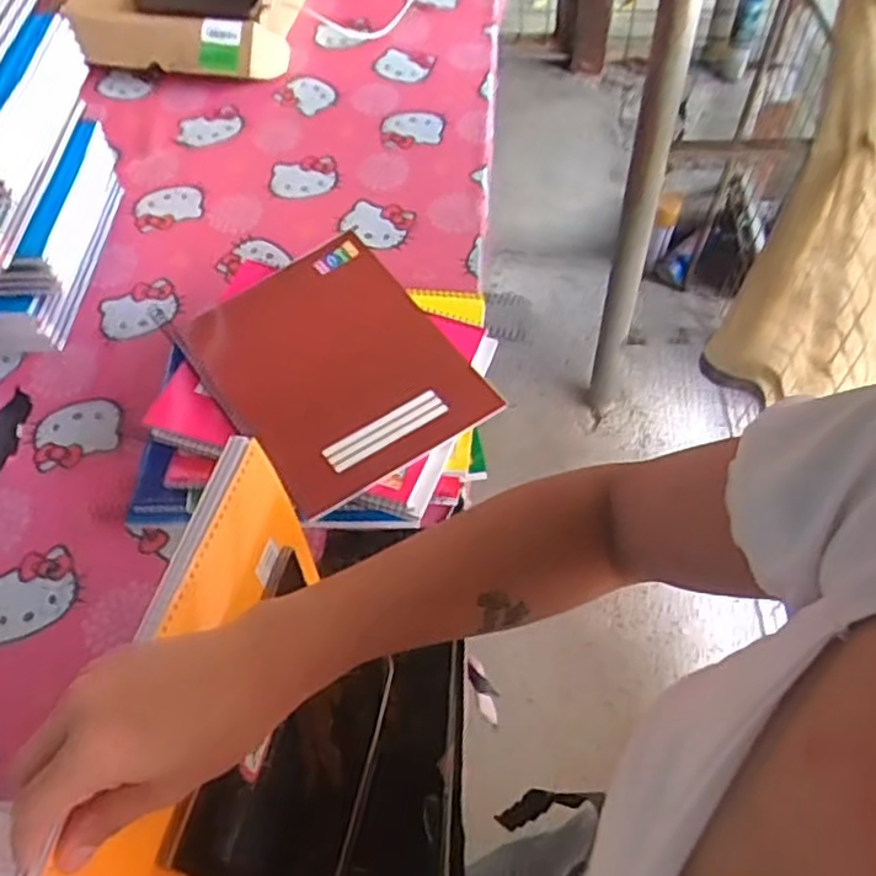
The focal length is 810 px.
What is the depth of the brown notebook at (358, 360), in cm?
71.6
